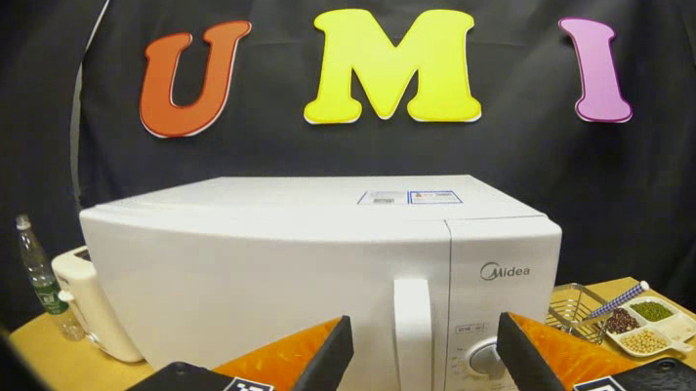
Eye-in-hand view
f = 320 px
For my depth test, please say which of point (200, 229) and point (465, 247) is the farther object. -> point (200, 229)
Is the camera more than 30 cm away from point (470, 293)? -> No
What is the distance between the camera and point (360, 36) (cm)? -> 55.7
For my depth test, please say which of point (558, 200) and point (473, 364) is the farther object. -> point (558, 200)
